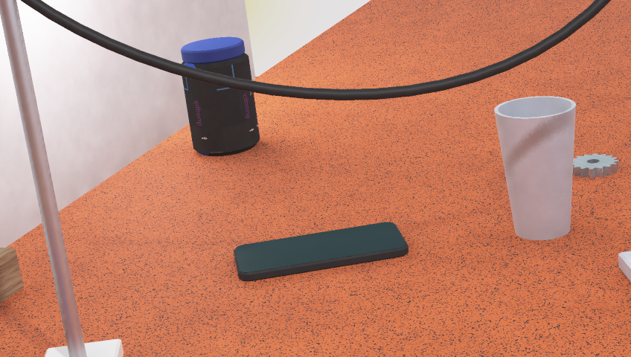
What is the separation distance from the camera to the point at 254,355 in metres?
0.865

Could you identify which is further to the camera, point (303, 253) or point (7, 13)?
point (303, 253)

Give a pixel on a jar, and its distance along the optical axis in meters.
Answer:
(219,106), 1.339 meters

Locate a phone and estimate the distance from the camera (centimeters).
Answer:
[319, 251], 102.3 centimeters

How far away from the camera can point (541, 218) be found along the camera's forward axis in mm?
1001

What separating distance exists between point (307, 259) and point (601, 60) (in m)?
0.725

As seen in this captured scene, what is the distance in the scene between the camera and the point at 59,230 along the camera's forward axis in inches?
32.53

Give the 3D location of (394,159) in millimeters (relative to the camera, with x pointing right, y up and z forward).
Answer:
(85, 20, 1274)

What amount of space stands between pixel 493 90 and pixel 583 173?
1.214 feet

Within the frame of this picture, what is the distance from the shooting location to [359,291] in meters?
0.953

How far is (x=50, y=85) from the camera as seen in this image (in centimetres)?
170.7

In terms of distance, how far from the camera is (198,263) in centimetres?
105.3

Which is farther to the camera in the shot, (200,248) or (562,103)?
(200,248)

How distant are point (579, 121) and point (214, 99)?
408mm

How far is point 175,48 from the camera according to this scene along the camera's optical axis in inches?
81.40

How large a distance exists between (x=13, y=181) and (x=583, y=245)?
0.896 meters

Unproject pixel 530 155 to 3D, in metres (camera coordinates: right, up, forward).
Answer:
(0.177, 0.019, 0.980)

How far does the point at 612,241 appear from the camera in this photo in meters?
0.989

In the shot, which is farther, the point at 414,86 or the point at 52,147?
the point at 52,147
